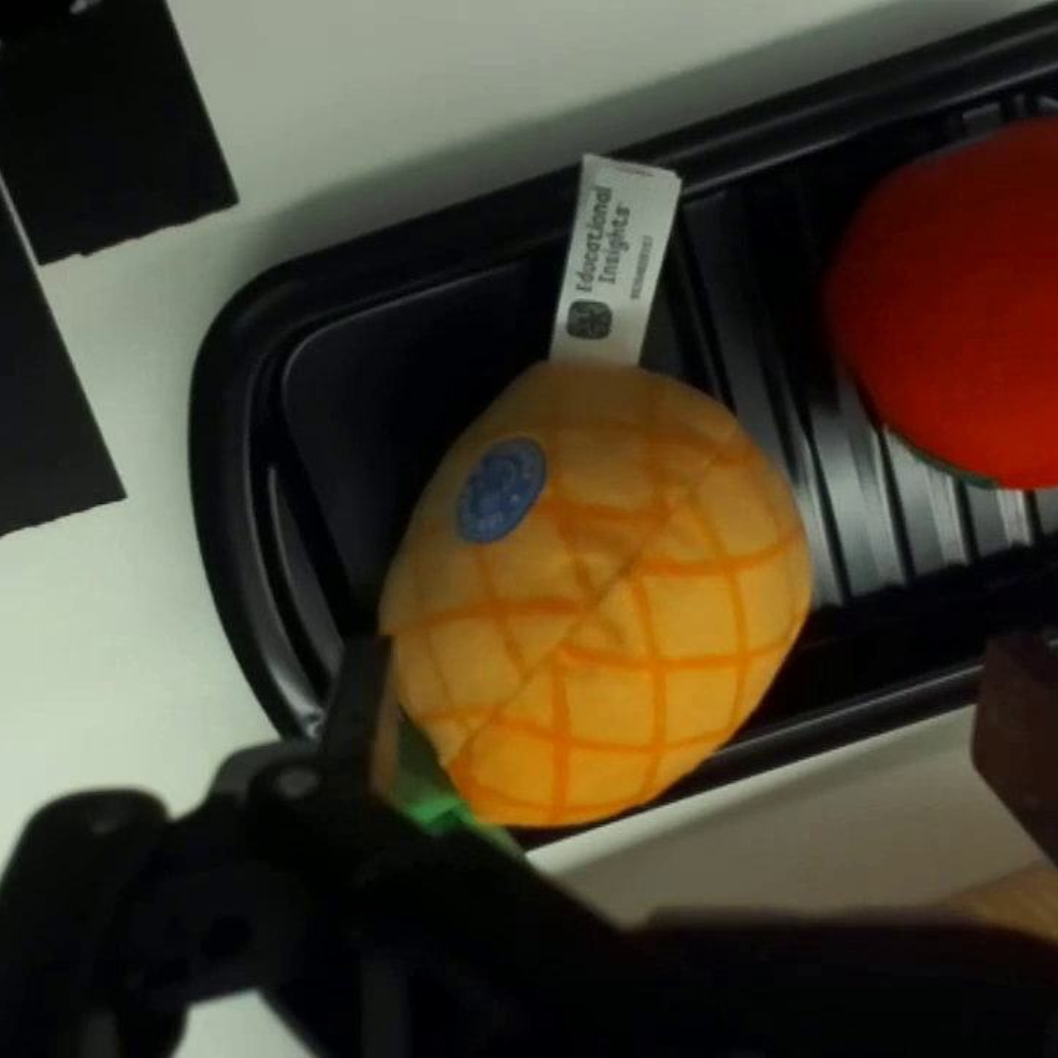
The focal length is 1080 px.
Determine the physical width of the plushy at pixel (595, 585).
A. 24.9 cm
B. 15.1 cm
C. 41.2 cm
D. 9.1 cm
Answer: D.
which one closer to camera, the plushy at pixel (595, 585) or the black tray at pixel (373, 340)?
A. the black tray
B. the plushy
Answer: B.
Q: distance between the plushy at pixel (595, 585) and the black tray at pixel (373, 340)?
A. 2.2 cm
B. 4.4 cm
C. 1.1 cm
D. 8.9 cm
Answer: D.
